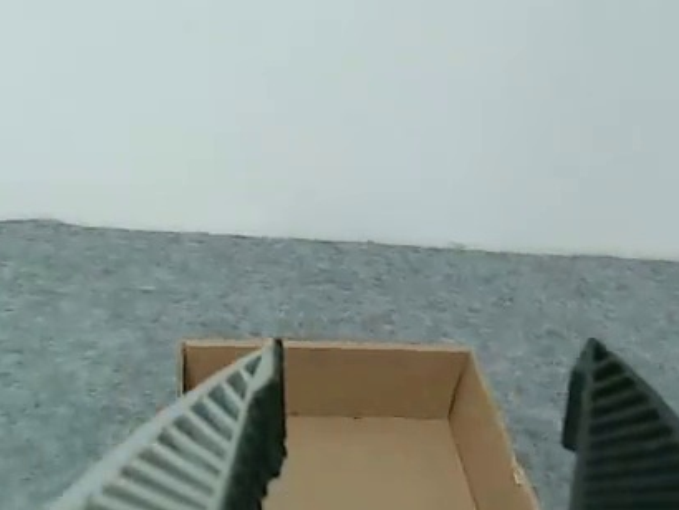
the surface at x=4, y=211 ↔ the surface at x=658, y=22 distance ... 48 centimeters
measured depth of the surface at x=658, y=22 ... 50 centimeters
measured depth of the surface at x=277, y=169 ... 55 centimeters
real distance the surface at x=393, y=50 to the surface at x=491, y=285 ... 18 centimeters
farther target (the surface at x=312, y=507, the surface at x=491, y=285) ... the surface at x=491, y=285
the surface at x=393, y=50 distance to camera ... 50 centimeters
